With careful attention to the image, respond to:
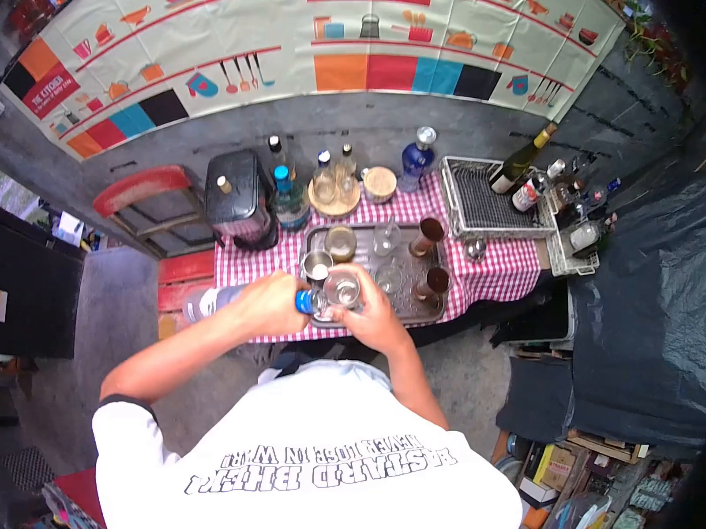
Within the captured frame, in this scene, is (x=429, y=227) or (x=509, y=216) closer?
(x=429, y=227)

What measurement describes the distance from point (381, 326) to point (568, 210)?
88.2 centimetres

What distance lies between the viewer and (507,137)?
27.14 inches

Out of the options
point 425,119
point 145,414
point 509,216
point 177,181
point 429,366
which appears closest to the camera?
point 145,414

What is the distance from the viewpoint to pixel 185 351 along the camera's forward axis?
0.276 m

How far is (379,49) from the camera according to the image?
41.5 centimetres

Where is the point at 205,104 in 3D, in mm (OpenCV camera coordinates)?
(-324, -368, 470)

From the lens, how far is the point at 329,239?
2.431ft

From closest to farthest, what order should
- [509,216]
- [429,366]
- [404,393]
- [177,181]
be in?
[404,393] → [177,181] → [509,216] → [429,366]

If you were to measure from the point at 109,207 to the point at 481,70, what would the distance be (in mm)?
1198

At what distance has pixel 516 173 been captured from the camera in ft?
2.622

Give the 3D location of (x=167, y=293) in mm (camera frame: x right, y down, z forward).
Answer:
(-819, 128, 1003)

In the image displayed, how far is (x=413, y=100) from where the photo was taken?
558mm

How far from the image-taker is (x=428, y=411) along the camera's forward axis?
0.374m

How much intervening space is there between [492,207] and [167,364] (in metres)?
0.962

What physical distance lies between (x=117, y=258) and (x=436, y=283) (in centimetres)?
205.4

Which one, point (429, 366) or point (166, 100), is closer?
point (166, 100)

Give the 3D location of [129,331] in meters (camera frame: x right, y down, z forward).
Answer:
(-1.529, 0.474, 1.364)

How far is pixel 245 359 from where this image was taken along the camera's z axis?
1.326 metres

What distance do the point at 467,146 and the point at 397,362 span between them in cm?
69.4

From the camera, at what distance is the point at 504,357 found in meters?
1.413

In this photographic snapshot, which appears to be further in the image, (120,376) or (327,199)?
(327,199)

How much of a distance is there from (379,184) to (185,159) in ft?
1.929
